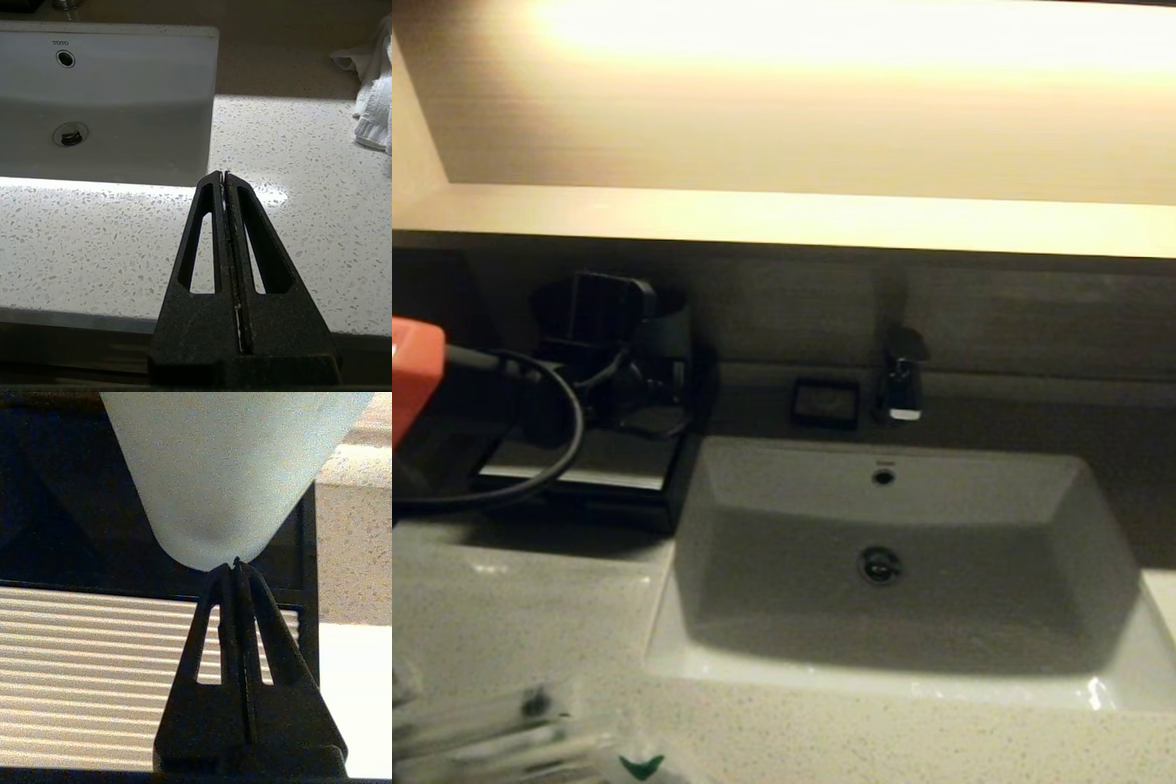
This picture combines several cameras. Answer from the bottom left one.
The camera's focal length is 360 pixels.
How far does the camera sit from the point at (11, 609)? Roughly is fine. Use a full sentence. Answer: The point at (11, 609) is at a depth of 7 inches.
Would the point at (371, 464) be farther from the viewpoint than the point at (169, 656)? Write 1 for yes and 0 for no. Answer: 1
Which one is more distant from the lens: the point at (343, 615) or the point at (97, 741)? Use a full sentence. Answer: Of the point at (343, 615) and the point at (97, 741), the one sitting further away is the point at (343, 615).
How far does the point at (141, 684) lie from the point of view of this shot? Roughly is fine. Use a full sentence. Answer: The point at (141, 684) lies at roughly 6 inches from the camera.
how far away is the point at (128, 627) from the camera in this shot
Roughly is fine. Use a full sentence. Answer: The camera is separated from the point at (128, 627) by 6 inches.
